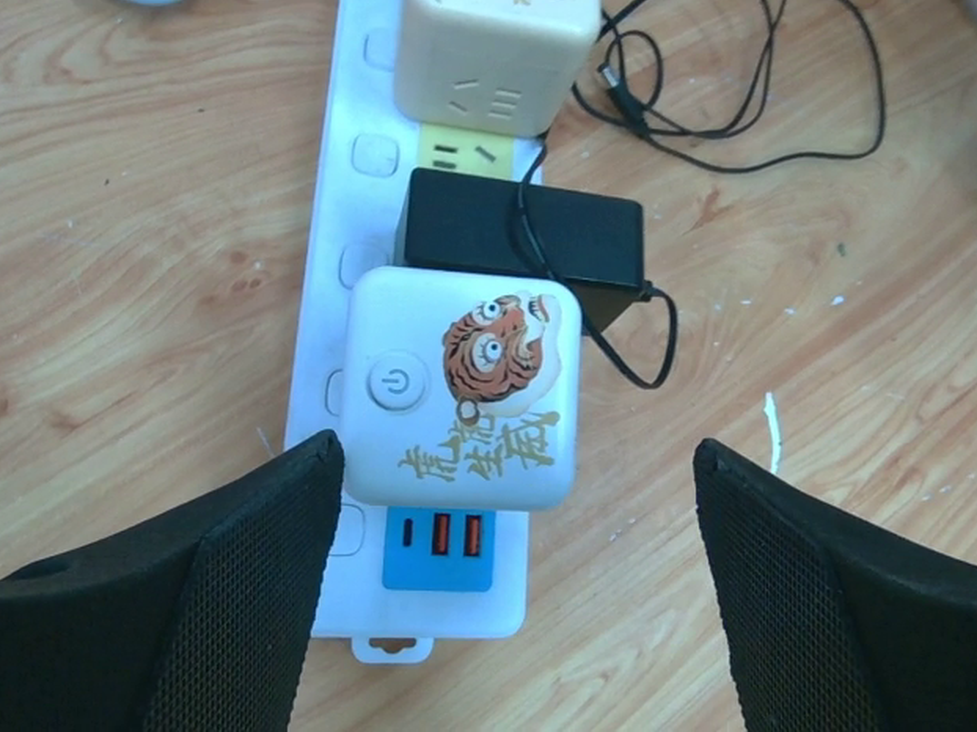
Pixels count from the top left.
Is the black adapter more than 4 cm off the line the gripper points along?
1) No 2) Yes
1
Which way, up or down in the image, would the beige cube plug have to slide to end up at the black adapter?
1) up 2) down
2
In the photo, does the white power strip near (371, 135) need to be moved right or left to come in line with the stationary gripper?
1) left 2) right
2
